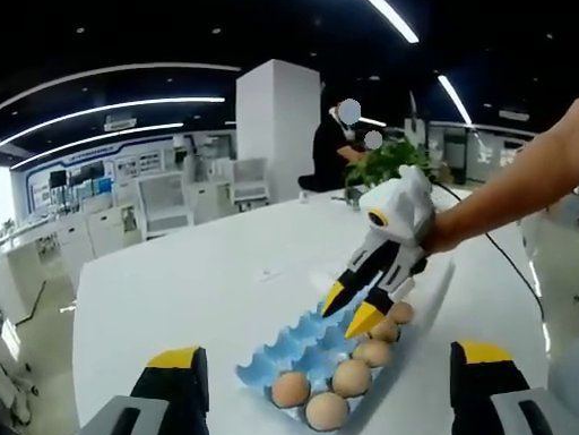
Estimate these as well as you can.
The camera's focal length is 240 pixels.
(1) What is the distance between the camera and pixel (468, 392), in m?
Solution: Looks like 0.048 m.
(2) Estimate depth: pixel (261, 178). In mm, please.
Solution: Roughly 3143 mm.
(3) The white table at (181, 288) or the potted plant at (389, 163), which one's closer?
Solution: The white table is nearer.
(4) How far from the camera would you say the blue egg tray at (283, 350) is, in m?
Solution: Somewhere near 0.277 m.
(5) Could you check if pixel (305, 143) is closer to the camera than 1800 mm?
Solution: No.
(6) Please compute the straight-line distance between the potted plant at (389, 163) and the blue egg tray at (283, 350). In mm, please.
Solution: ~835 mm
